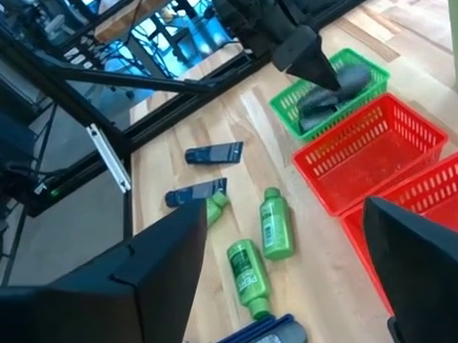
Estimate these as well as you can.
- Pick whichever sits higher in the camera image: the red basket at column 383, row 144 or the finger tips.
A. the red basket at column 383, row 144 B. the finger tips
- A
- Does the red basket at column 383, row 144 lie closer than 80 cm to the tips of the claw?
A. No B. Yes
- B
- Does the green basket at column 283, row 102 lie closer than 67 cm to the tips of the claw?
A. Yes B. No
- A
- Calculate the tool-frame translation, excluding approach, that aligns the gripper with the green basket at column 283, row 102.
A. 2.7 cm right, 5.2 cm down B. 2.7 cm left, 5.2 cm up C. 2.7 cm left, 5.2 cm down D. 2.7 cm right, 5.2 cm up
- A
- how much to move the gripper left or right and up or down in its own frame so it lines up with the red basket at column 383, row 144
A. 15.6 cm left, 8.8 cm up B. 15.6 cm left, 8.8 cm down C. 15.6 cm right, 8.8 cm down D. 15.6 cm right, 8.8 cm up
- C
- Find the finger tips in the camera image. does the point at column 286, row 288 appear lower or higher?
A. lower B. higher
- A
